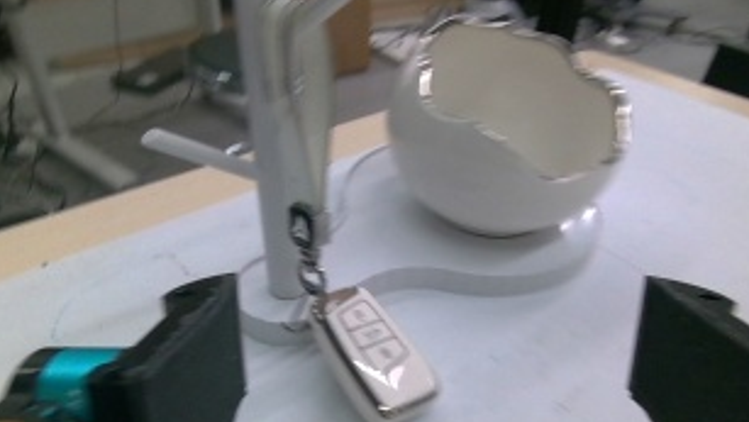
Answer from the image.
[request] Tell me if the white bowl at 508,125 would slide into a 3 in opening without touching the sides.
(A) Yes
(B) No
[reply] (B)
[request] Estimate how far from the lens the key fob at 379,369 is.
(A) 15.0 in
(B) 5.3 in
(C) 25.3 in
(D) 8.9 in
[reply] (D)
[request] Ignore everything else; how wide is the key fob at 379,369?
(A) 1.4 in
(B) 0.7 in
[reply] (A)
